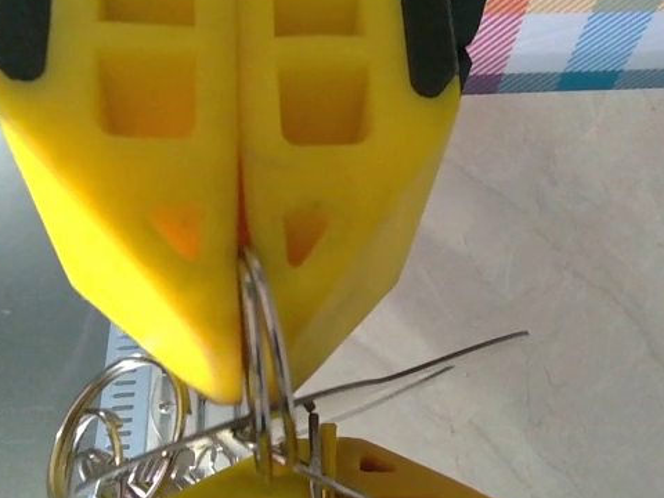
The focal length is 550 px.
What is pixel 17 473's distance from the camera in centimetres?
40.0

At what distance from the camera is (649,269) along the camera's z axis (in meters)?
0.553

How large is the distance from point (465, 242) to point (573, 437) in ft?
0.686

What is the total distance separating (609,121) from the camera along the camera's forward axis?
0.692 m

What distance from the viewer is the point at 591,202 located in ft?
1.986

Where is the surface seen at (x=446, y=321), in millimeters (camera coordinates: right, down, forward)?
(105, 67, 504)

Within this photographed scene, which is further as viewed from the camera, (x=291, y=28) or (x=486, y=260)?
(x=486, y=260)

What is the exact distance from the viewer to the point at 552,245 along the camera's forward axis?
1.854ft

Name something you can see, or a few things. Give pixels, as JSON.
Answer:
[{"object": "key", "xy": [118, 472]}]

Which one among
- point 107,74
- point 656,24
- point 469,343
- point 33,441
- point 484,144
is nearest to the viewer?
point 107,74

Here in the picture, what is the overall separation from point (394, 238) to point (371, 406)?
41.1 cm

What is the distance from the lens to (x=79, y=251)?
6.0 cm

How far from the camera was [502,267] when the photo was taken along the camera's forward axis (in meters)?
0.544

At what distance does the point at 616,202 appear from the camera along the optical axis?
60.7cm

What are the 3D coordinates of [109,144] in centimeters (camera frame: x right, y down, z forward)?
(-2.2, -1.0, 5.3)

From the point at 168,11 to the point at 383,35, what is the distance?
0.025 meters

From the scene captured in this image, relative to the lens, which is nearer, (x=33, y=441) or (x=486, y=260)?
(x=33, y=441)

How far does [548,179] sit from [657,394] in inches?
10.16
